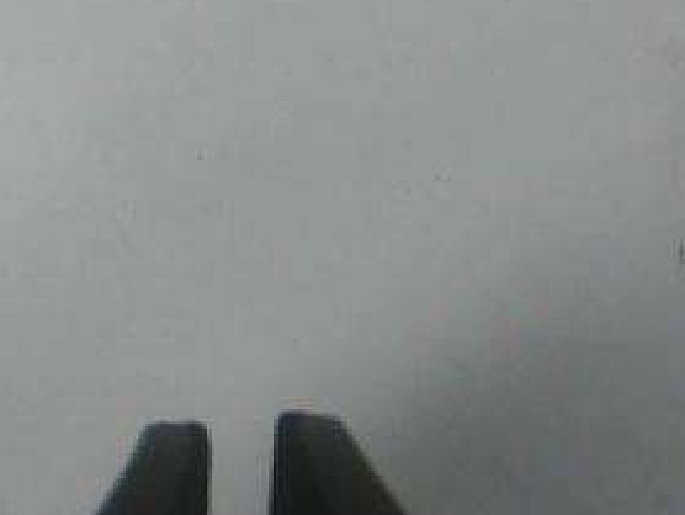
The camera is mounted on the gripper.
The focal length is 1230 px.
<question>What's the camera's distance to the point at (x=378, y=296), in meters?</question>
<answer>Close to 0.239m.</answer>
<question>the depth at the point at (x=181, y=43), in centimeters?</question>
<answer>That's 23.6cm.</answer>
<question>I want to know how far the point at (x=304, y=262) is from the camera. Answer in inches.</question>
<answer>Estimated at 9.4in.</answer>
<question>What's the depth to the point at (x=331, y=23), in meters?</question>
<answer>0.239m, roughly.</answer>
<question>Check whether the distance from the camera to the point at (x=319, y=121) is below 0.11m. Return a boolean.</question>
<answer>false</answer>
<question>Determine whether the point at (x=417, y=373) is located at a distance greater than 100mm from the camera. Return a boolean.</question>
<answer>true</answer>
